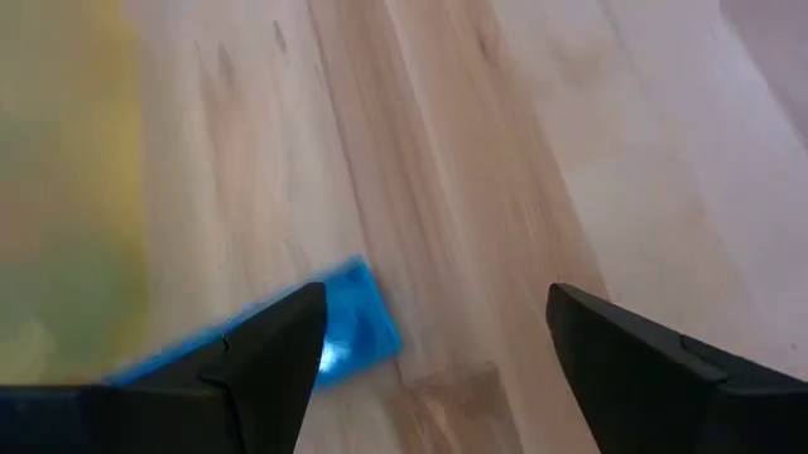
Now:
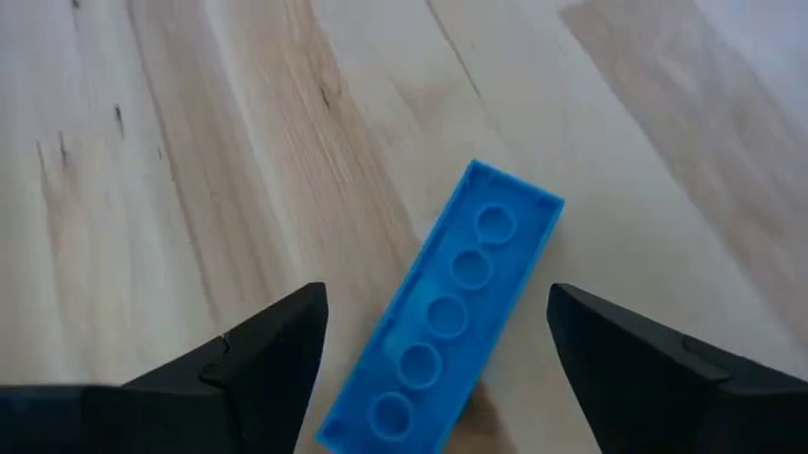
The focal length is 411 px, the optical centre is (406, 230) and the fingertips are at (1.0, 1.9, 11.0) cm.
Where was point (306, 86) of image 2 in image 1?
[466, 36]
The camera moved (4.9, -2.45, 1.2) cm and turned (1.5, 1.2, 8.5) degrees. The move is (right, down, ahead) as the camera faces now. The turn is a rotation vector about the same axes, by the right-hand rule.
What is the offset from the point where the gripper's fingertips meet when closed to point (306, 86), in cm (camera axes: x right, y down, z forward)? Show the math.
Match in image 1: (466, 36)
Lens distortion: small
With the camera's turn undone = (466, 36) rotated by (-1.5, -1.2, -8.5) degrees = (429, 43)
Shift in x = 429 - 306 = 123 px
Pixels from centre = 429 - 406 = 23 px
Depth = (focal length * move right - pixels from centre * move ahead) / shift = (411 * 4.9 - 23 * 1.2) / 123 = (2013.9 - 27.6) / 123 = 1986.3 / 123 = 16.1 cm
Right of the camera = (x - centre x) * depth / focal length = (306 - 406) * 16.1 / 411 = -3.9 cm
Down from the camera = (y - centre y) * depth / focal length = (86 - 230) * 16.1 / 411 = -5.6 cm
Offset = (right, down, depth) - fingertips = (-3.9, -5.6, 16.1) - (1.0, 1.9, 11.0) = (-4.9, -7.5, 5.1) cm
Between the fingers? no
